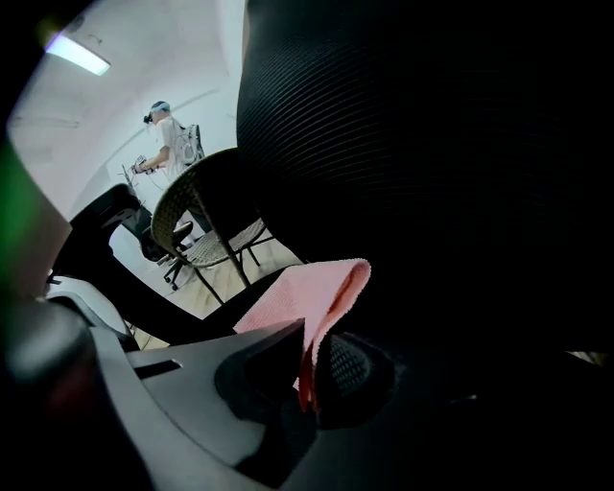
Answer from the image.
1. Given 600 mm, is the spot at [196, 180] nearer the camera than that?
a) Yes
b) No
a) Yes
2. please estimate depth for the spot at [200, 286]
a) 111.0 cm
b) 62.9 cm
a) 111.0 cm
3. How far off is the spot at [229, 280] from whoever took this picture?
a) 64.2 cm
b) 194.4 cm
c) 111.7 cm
c) 111.7 cm
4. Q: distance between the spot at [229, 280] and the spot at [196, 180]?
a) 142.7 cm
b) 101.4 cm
b) 101.4 cm
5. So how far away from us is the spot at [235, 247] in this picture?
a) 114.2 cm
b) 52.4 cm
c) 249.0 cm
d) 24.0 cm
b) 52.4 cm
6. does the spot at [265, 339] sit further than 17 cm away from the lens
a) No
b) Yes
a) No
